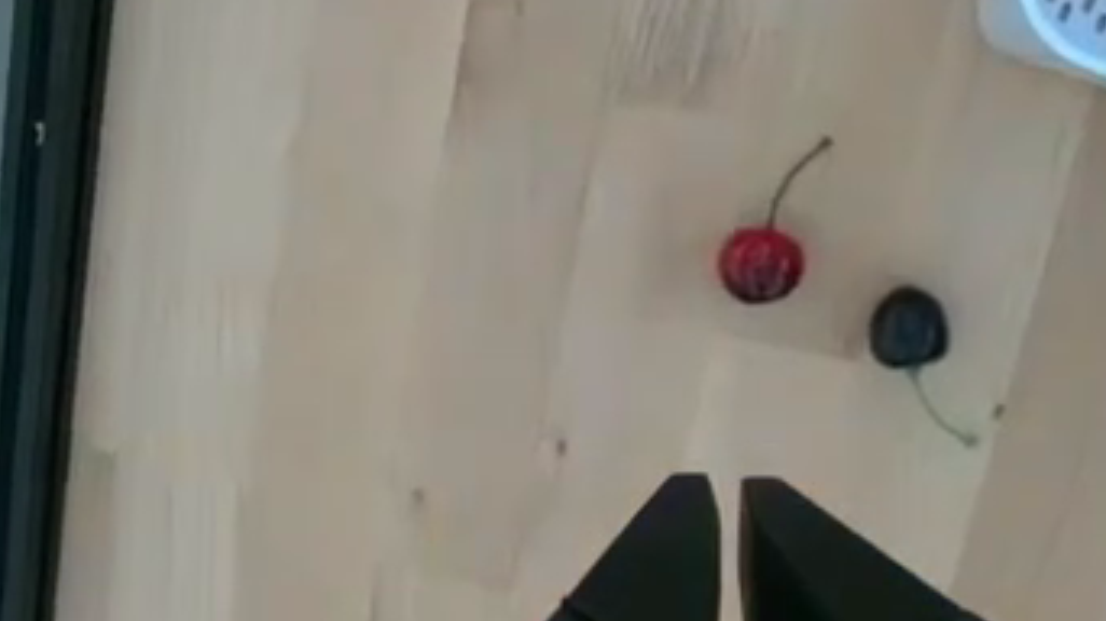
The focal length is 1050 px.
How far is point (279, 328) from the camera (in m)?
0.345
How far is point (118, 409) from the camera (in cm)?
35.6
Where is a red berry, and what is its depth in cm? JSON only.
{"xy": [764, 253], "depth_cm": 30.8}
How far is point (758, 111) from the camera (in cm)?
31.7
